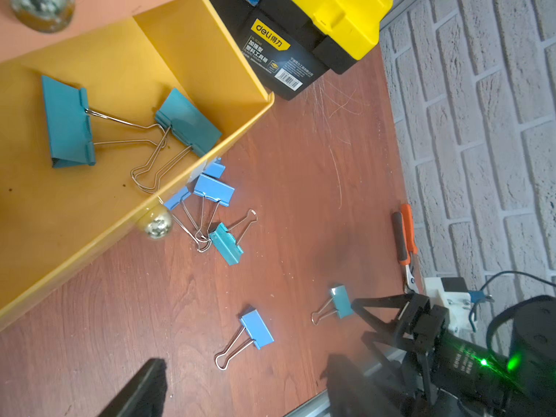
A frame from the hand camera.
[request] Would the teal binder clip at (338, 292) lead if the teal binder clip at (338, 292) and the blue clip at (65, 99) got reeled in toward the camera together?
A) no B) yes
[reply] A) no
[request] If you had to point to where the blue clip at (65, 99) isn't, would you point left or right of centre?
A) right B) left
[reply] A) right
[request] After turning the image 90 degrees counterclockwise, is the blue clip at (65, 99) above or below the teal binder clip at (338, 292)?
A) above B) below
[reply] B) below
